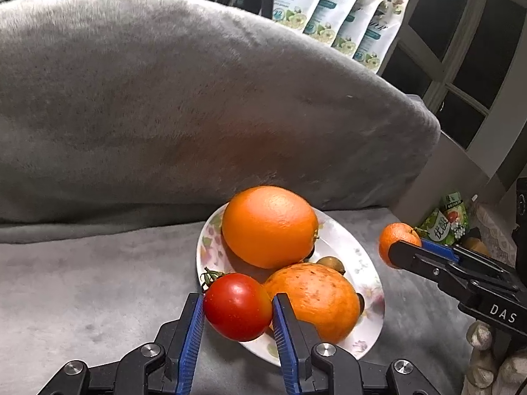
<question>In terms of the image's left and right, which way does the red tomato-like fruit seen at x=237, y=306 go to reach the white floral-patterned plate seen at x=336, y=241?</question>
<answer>right</answer>
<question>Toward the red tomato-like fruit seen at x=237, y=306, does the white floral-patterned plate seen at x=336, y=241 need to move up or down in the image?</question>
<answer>down</answer>
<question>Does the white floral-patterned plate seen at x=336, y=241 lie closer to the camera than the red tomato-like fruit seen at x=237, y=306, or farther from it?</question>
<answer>farther</answer>
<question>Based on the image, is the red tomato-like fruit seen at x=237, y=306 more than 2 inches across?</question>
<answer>no</answer>
